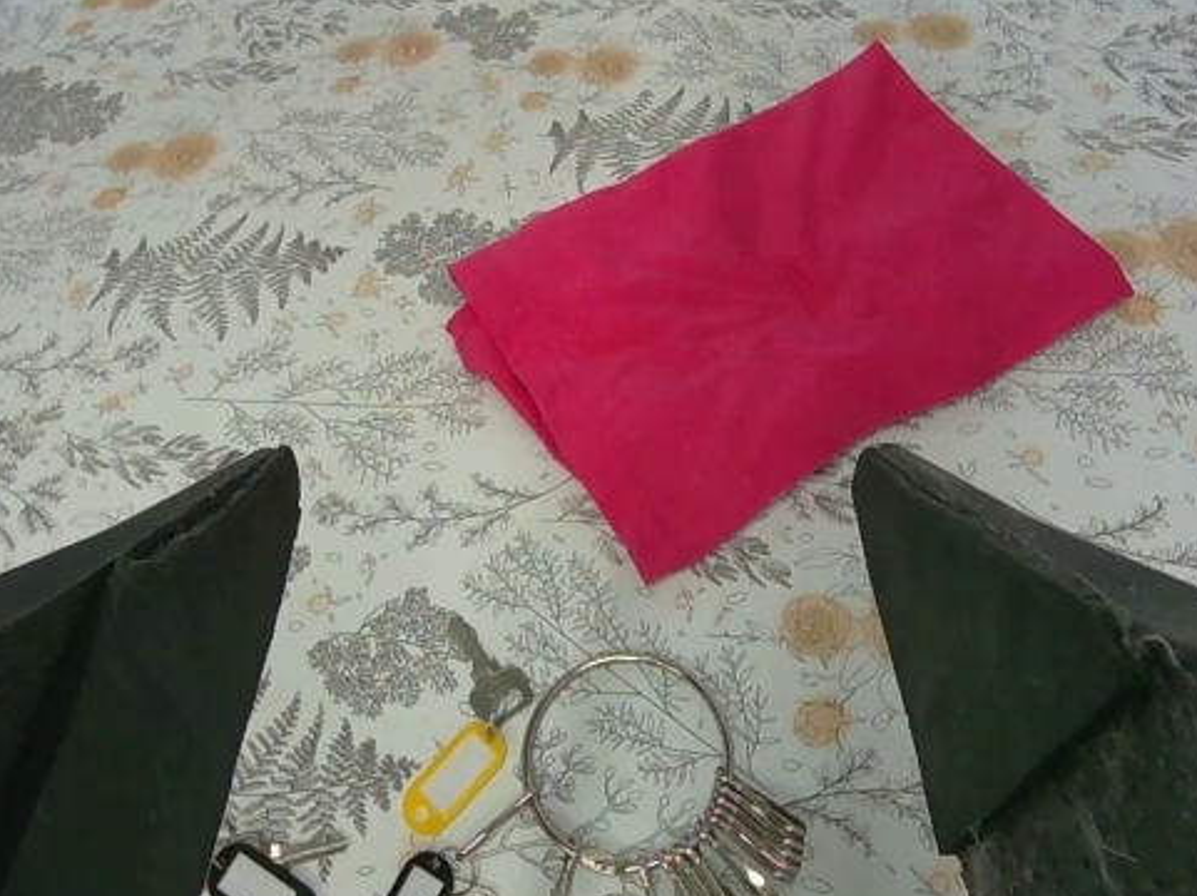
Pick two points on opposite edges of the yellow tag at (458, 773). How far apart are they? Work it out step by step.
Physical span ≈ 4.8 cm
Edge pixels: (412, 826), (497, 729)
Span in pixels = sqrt((497 - 412)^2 + (826 - 729)^2) = 129 px
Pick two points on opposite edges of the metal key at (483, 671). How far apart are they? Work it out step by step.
Physical span ≈ 5.0 cm
Edge pixels: (448, 621), (514, 714)
Span in pixels = sqrt((514 - 448)^2 + (714 - 621)^2) = 114 px
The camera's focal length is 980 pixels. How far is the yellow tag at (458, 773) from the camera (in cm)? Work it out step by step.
Distance = focal length * physical span / span in pixels = 980 * 4.8 / 129 = 36.5 cm
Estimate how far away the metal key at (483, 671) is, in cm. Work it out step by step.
Distance = focal length * physical span / span in pixels = 980 * 5.0 / 114 = 43.0 cm
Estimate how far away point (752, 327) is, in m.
0.476
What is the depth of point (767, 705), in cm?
39.0
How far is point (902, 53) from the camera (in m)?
0.618
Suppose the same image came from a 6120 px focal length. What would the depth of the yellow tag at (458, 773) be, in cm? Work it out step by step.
Distance = focal length * physical span / span in pixels = 6120 * 4.8 / 129 = 227.7 cm
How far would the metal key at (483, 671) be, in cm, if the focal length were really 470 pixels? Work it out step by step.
Distance = focal length * physical span / span in pixels = 470 * 5.0 / 114 = 20.6 cm
